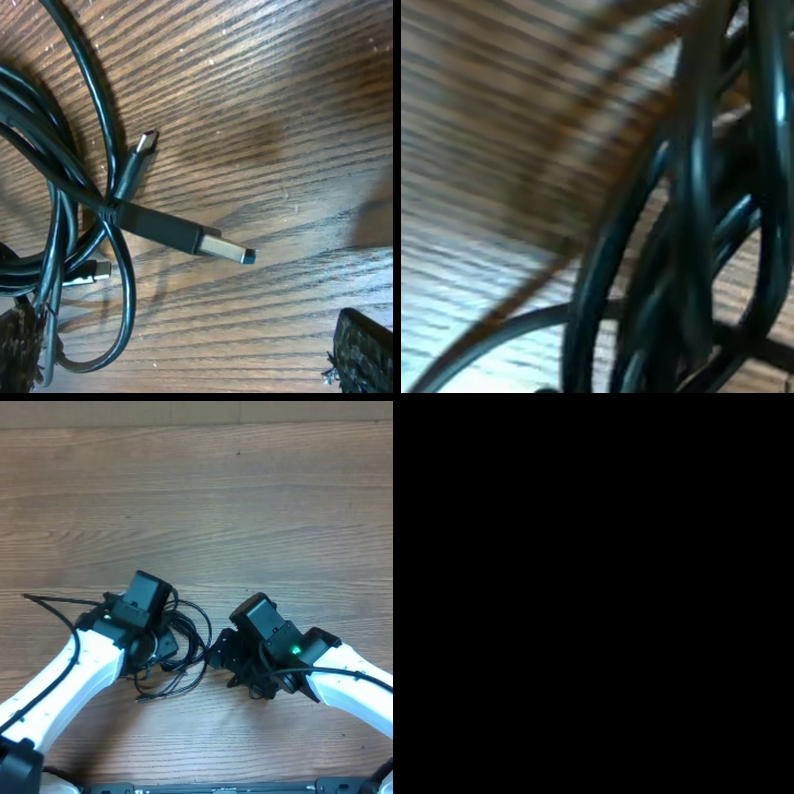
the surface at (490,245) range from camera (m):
0.123
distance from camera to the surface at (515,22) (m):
0.111
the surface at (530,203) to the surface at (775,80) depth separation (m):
0.043
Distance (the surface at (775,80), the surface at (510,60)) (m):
0.054
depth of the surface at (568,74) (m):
0.114
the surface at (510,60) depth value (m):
0.113
